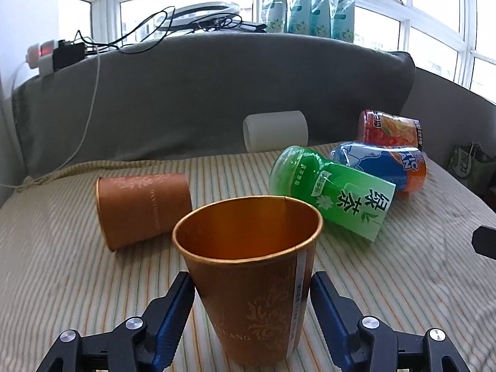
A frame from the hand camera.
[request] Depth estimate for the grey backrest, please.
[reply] roughly 35.3 cm
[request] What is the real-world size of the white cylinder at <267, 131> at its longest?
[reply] roughly 10.6 cm
